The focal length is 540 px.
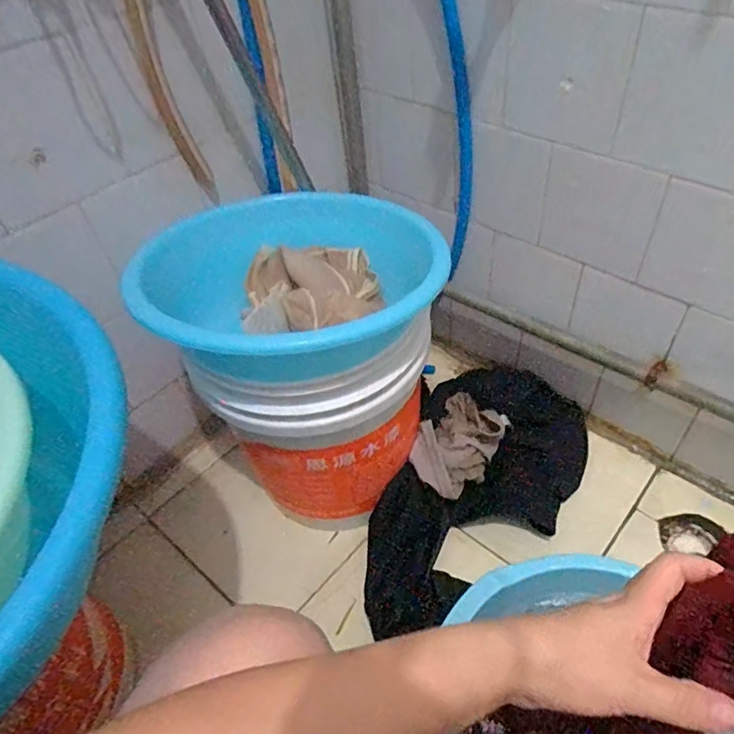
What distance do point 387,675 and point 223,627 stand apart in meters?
0.148

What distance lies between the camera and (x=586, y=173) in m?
0.668

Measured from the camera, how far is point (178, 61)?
0.680 metres

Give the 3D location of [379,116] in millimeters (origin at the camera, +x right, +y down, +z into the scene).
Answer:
(23, -365, 821)

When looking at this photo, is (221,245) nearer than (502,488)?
Yes

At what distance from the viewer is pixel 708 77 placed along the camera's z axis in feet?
1.699

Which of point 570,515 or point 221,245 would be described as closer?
point 221,245

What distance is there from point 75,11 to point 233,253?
268 millimetres

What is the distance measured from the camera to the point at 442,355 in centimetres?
105.0

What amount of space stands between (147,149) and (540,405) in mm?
667

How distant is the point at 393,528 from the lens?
74.7 centimetres

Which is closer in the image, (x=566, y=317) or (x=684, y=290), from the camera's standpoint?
(x=684, y=290)

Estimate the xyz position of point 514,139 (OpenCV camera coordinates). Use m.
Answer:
(0.193, -0.290, 0.701)

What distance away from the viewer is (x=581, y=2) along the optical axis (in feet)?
1.869

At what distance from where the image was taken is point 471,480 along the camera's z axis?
0.765m

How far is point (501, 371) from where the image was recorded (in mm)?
934

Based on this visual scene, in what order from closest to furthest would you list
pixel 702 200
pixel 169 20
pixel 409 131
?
pixel 702 200 → pixel 169 20 → pixel 409 131

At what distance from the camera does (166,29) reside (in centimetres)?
65.5

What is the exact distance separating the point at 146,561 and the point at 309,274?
1.666ft

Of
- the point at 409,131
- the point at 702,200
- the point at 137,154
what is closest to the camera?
the point at 702,200

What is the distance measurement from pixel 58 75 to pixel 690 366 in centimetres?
82.4

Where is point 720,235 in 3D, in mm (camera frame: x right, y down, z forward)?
(405, -150, 591)

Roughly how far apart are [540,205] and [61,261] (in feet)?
2.059
